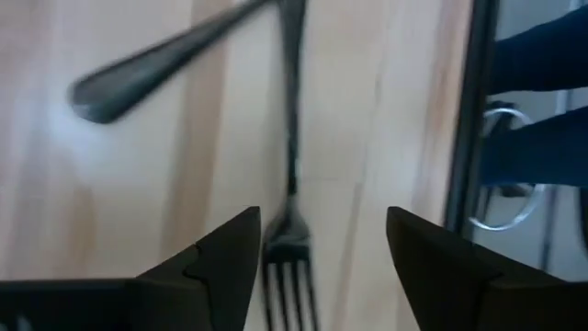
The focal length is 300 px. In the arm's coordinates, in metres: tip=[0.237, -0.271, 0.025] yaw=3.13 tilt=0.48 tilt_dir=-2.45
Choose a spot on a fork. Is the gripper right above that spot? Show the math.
Fork: pixel (287, 251)
Going straight down, the gripper lands at: (297, 208)
Gap right in the picture ~ -0.005 m
Gap up in the picture ~ -0.019 m
Picture right, in the arm's axes = (cos(yaw), sin(yaw)) = (cos(3.13), sin(3.13)) = (-1.000, 0.012)
Picture up, in the arm's axes = (-sin(yaw), cos(yaw)) = (-0.012, -1.000)
Move = gap right * picture right + gap up * picture up = -0.005 * (-1.000, 0.012) + (-0.019) * (-0.012, -1.000) = (0.005, 0.019) m
Target = tip + move = (0.237, -0.271) + (0.005, 0.019) = (0.242, -0.252) m
Distance to move = sqrt(0.005**2 + 0.019**2) = 0.01965 m
Lined up (within 0.02 m)? 0.01965 < 0.02, so yes
